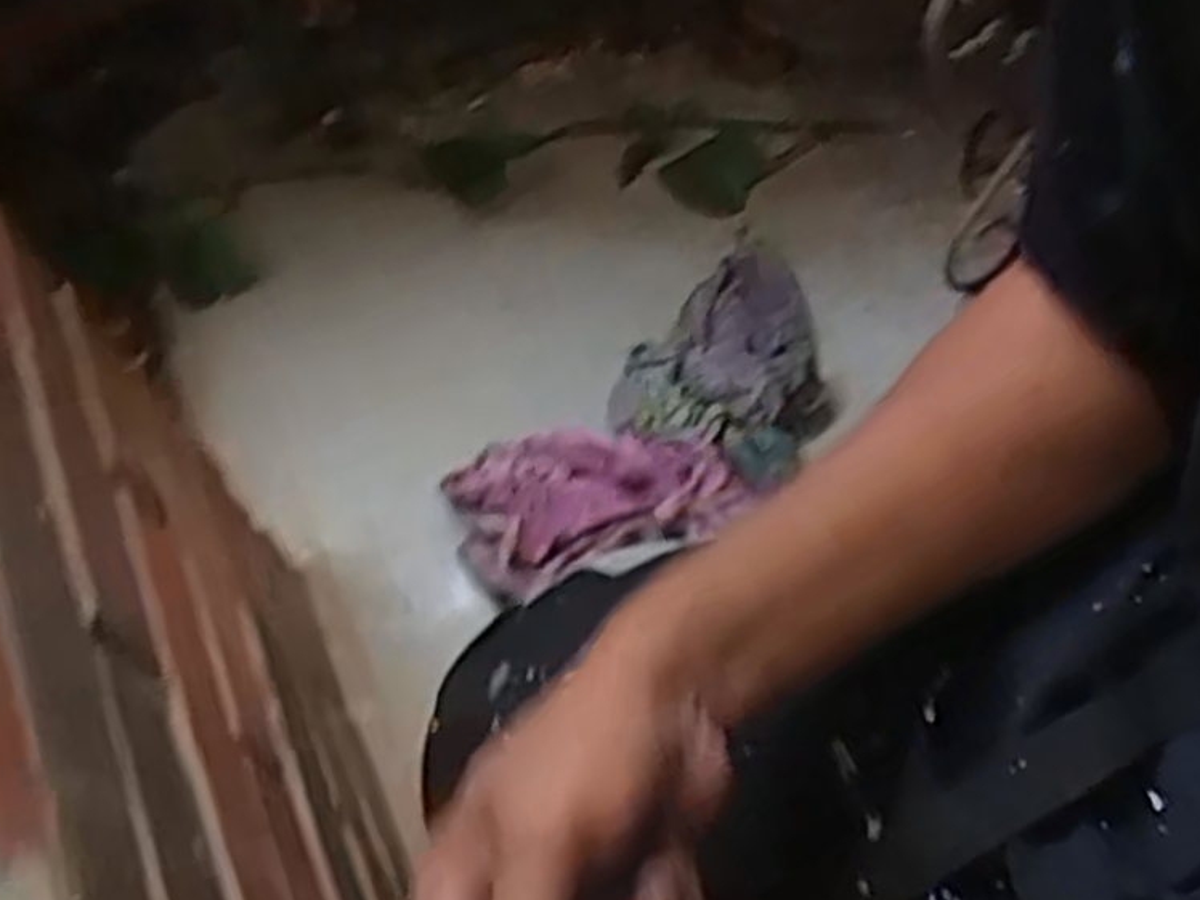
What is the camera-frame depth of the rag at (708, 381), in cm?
88.8
